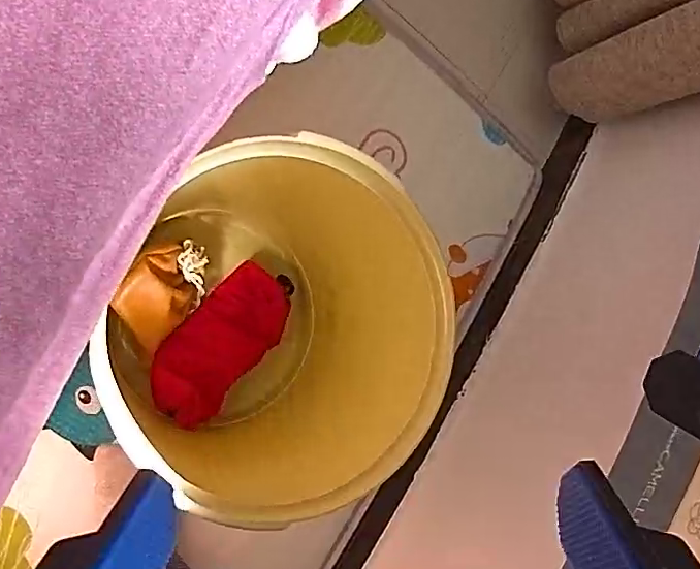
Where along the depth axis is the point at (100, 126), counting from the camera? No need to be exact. 18 centimetres
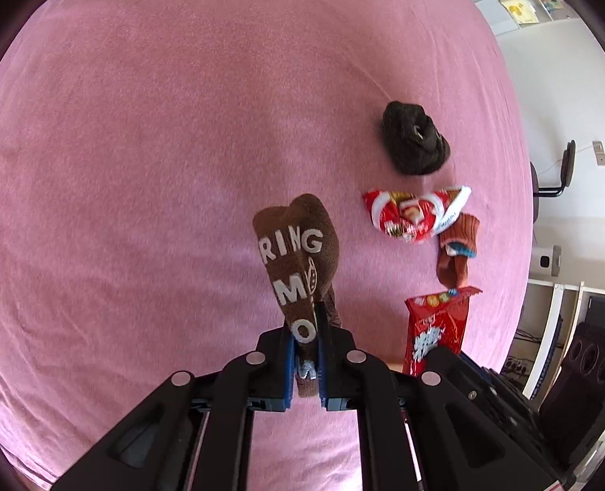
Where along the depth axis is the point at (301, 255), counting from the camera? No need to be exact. 10 centimetres
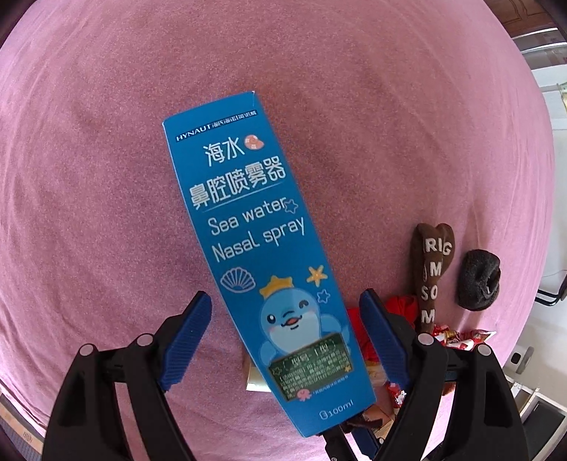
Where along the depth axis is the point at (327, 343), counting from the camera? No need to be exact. 9 centimetres
